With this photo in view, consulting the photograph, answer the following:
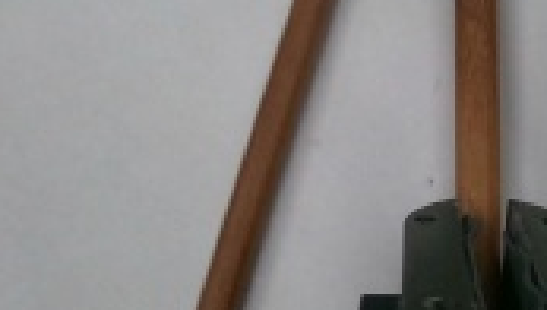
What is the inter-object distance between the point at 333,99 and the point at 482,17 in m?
0.031

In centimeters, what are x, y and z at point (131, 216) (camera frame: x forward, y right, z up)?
(13.1, -2.5, -1.1)

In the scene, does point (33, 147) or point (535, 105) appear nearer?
point (535, 105)

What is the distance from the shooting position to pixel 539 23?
120 mm

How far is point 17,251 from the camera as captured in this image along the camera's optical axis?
0.443ft

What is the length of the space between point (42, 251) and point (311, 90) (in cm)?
5.7

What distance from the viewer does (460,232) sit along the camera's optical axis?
0.285ft

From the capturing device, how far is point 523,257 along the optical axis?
80 millimetres

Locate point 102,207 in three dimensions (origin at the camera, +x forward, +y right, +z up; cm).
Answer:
(13.3, -3.0, -1.0)

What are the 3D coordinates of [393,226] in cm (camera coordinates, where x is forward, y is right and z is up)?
(11.6, 2.1, -1.2)

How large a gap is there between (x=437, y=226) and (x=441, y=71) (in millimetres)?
42

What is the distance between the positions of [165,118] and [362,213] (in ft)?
0.139

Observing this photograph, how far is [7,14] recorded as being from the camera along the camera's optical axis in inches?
6.08

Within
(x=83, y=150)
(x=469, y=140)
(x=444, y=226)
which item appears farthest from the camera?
(x=83, y=150)

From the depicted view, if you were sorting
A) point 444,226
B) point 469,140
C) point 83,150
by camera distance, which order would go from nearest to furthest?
point 444,226 < point 469,140 < point 83,150

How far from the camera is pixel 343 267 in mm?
116

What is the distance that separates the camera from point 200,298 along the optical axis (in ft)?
0.393

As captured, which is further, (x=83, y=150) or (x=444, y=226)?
(x=83, y=150)

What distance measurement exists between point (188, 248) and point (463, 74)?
5.7cm

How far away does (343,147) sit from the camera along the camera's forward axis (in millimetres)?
123

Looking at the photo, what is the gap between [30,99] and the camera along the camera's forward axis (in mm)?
146

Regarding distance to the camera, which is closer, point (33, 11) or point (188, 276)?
point (188, 276)
